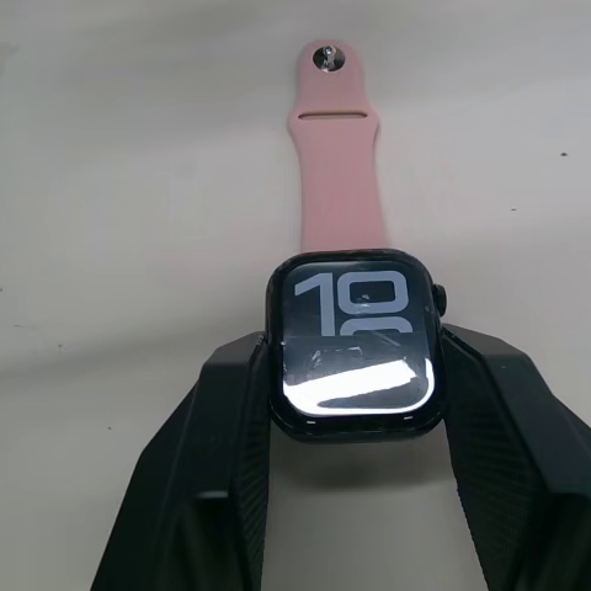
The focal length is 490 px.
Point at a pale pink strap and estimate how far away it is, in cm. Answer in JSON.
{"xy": [342, 212], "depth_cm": 12.0}
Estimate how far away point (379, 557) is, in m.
0.083
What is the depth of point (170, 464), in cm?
6.2
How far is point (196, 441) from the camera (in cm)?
6.3
